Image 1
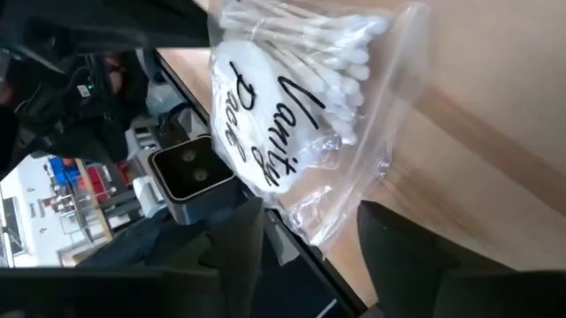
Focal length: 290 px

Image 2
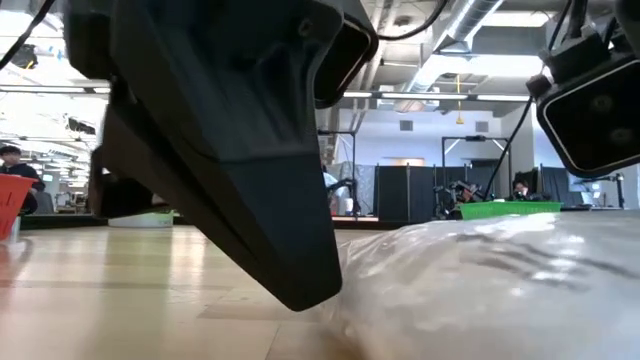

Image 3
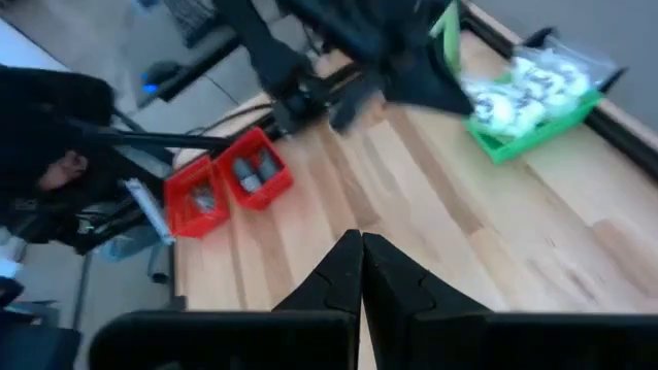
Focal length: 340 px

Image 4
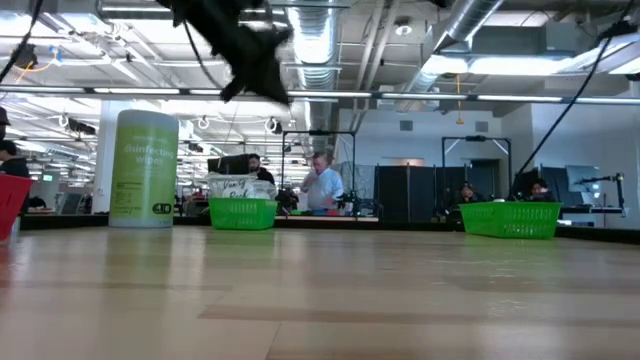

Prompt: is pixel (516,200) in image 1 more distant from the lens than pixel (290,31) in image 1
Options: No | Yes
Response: No

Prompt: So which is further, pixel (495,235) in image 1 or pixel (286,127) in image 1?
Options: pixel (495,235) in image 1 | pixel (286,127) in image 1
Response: pixel (286,127) in image 1

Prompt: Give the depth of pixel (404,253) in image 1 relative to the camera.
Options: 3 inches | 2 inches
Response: 3 inches

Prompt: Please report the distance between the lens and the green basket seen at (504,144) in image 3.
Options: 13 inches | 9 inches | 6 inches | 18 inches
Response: 18 inches

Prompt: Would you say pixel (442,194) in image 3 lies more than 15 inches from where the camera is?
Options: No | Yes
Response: Yes

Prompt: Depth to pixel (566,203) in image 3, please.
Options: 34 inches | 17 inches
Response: 17 inches

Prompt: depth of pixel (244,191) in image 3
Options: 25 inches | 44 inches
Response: 25 inches

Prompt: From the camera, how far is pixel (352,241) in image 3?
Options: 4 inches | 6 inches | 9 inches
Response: 4 inches

